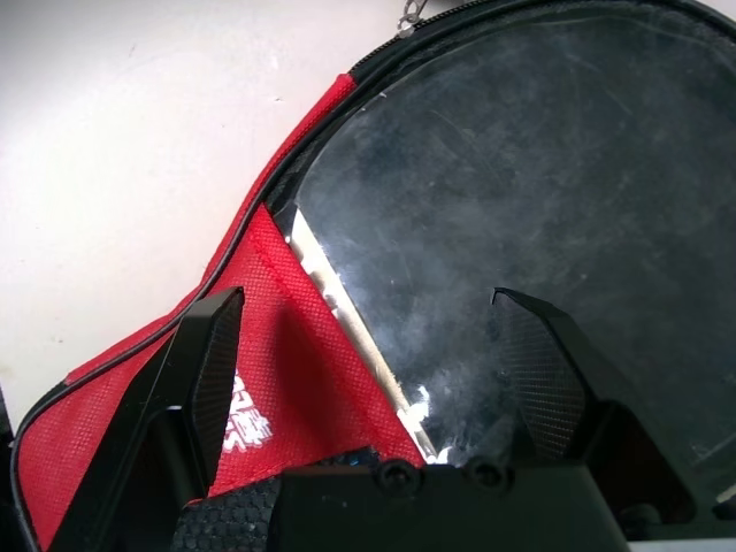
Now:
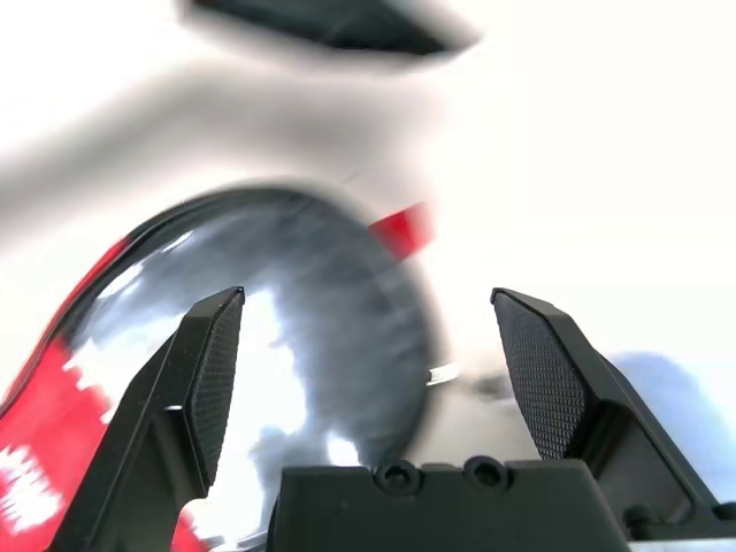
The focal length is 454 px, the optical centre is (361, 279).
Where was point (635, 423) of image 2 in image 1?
on the gripper
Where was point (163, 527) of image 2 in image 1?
on the gripper
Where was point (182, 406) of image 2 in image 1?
on the gripper
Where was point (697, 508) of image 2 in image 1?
on the gripper
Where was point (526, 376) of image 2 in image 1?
on the gripper
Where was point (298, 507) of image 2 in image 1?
on the gripper
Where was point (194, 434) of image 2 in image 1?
on the gripper
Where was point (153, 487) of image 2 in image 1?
on the gripper
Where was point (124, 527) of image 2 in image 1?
on the gripper
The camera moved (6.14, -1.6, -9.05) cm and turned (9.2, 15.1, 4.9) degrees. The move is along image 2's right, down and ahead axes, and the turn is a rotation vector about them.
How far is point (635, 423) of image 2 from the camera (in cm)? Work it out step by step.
Match in image 1: it moves with the camera, so can't triangulate
Depth ≈ 7.6 cm
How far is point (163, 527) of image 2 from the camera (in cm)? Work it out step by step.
Match in image 1: it moves with the camera, so can't triangulate
Depth ≈ 7.9 cm
